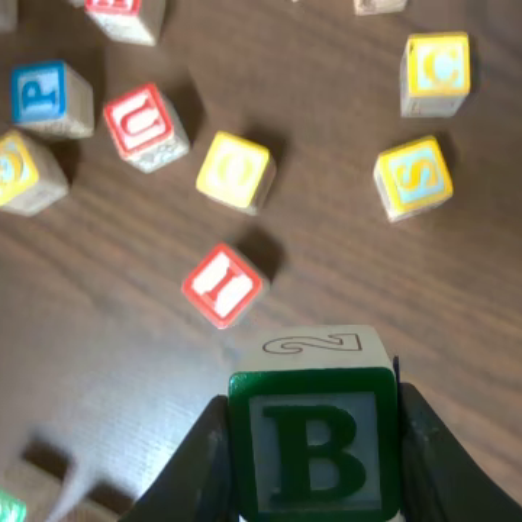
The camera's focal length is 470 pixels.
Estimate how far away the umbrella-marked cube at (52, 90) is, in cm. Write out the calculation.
Actual size: about 4.0 cm
Edges: (52, 61), (52, 137)
Size in the image = 137 - 61 = 76 px
Depth = focal length * actual size / size in the image = 470 * 4.0 / 76 = 24.7 cm
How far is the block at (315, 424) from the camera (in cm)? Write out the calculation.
Actual size: about 2.8 cm
Edges: (231, 424), (396, 424)
Size in the image = 396 - 231 = 165 px
Depth = focal length * actual size / size in the image = 470 * 2.8 / 165 = 8.0 cm
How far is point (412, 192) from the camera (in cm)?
22.9
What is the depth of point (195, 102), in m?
0.271
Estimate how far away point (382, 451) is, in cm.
6.7
